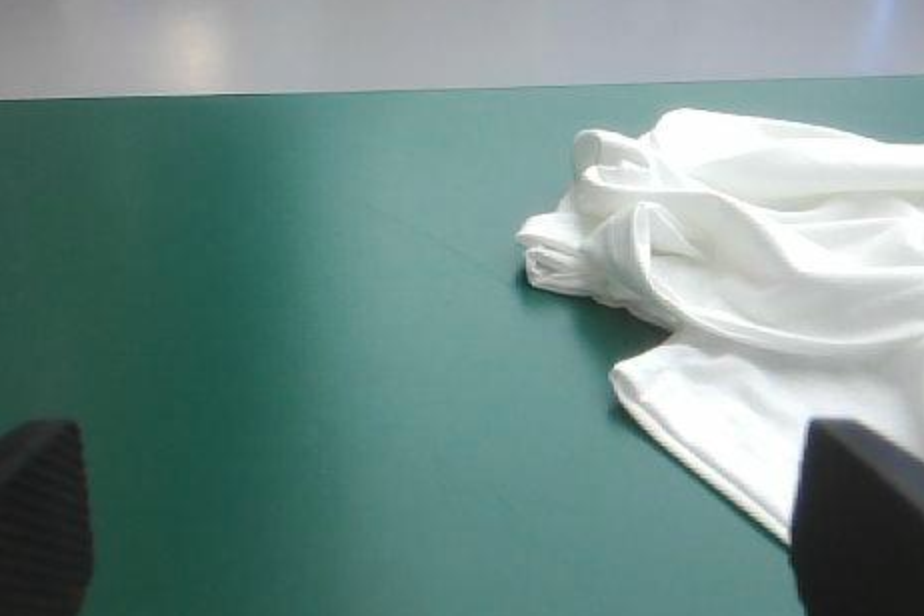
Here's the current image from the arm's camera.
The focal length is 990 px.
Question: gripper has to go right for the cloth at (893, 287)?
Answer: yes

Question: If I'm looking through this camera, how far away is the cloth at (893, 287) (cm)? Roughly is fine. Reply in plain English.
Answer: The camera is 40 centimetres from the cloth at (893, 287).

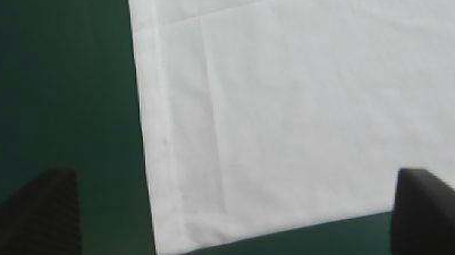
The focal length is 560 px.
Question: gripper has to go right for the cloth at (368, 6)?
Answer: yes

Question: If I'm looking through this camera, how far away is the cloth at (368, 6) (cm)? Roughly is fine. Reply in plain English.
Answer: The camera is 40 centimetres from the cloth at (368, 6).

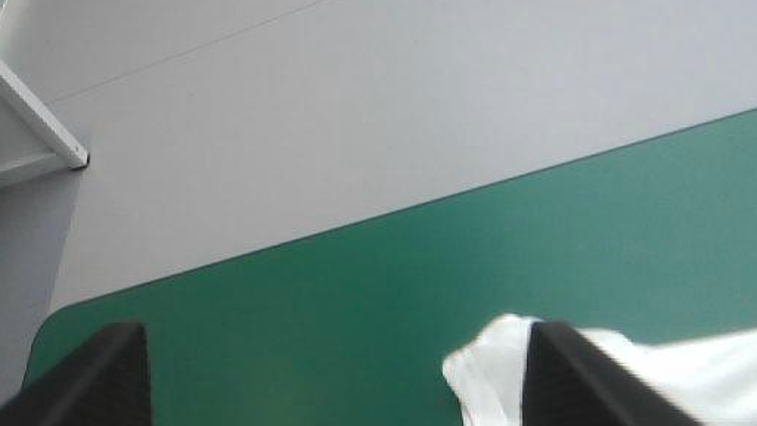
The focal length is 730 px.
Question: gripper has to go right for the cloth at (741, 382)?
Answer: yes

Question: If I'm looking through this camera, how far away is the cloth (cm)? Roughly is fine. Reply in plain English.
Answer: The camera is 39 centimetres from the cloth.

